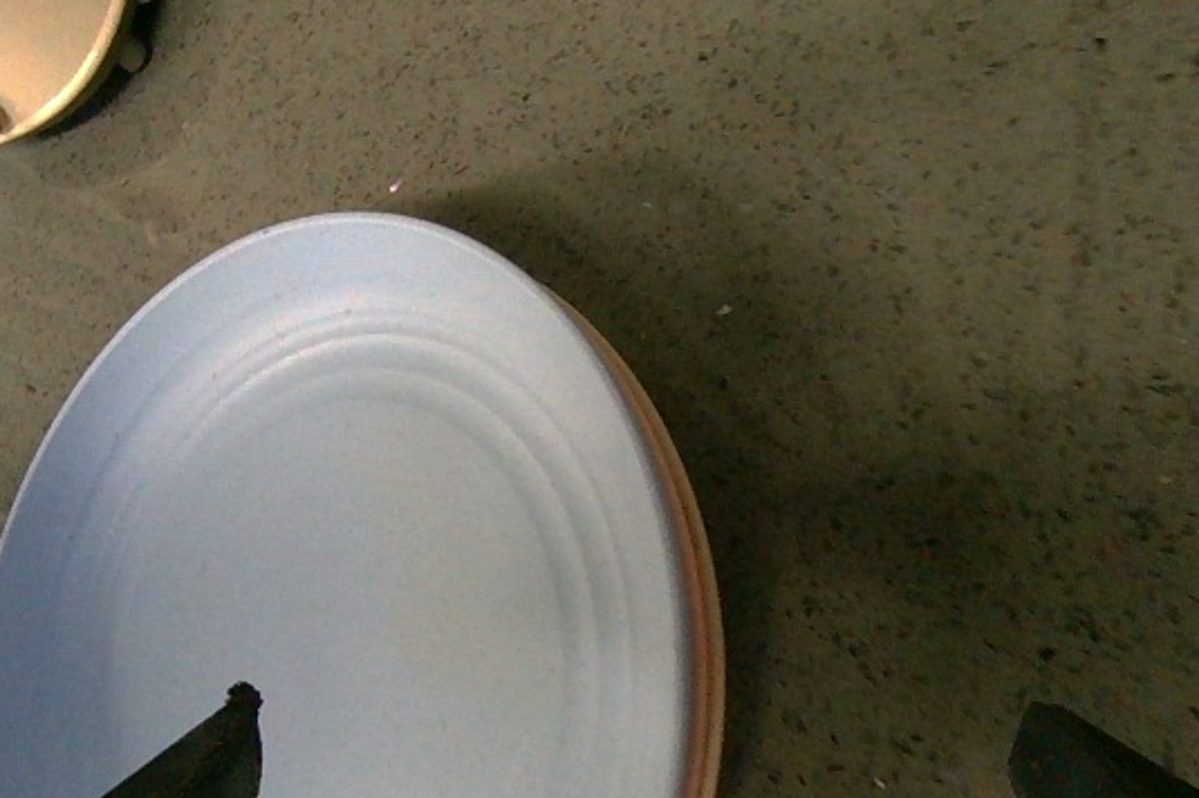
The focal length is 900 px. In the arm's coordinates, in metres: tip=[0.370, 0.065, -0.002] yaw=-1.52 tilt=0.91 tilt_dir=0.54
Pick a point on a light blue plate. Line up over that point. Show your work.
Light blue plate: pixel (341, 678)
Where the gripper would land: (835, 743)
Offset right in the image ≈ -0.115 m
Offset up in the image ≈ 0.014 m
Image right, in the arm's axes = (cos(yaw), sin(yaw)) = (cos(-1.52), sin(-1.52)) = (0.051, -0.999)
Image up, in the arm's axes = (-sin(yaw), cos(yaw)) = (0.999, 0.051)
Move = offset right · image right + offset up · image up = -0.115 · (0.051, -0.999) + 0.014 · (0.999, 0.051) = (0.008, 0.116) m
New position = tip + move = (0.370, 0.065) + (0.008, 0.116) = (0.378, 0.181) m
Length of the move = √(0.008² + 0.116²) = 0.116 m
Lined up to begin with (within 0.02 m)? 0.116 ≥ 0.02, so no
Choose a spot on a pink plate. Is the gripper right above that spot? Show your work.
Pink plate: pixel (700, 655)
Where the gripper would land: (835, 743)
Offset right in the image ≈ -0.016 m
Offset up in the image ≈ 0.015 m
Image right, in the arm's axes = (cos(yaw), sin(yaw)) = (cos(-1.52), sin(-1.52)) = (0.051, -0.999)
Image up, in the arm's axes = (-sin(yaw), cos(yaw)) = (0.999, 0.051)
Move = offset right · image right + offset up · image up = -0.016 · (0.051, -0.999) + 0.015 · (0.999, 0.051) = (0.014, 0.017) m
New position = tip + move = (0.370, 0.065) + (0.014, 0.017) = (0.384, 0.082) m
Length of the move = √(0.014² + 0.017²) = 0.022 m
Lined up (within 0.02 m)? 0.022 ≥ 0.02, so no
